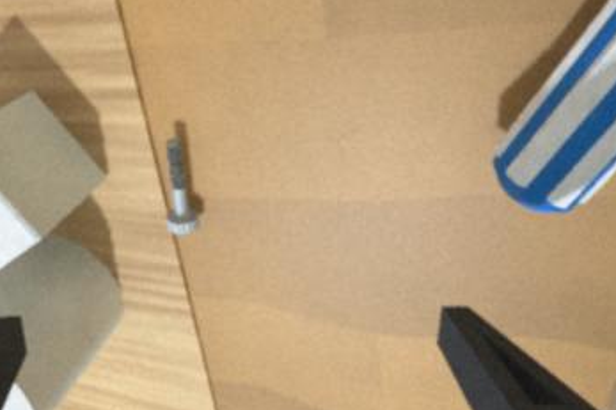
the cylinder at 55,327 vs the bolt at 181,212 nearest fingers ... The bolt
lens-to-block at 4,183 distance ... 15.3 cm
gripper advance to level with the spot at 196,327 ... 7.6 cm
